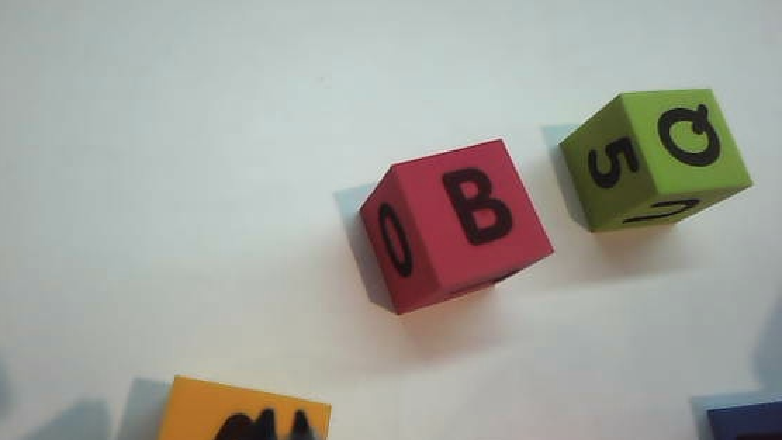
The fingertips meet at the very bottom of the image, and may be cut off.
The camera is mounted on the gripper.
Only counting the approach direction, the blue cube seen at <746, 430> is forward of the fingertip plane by 121 millimeters.
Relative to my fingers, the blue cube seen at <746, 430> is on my right.
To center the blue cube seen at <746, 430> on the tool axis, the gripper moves 176 millimeters right and 142 millimeters down.
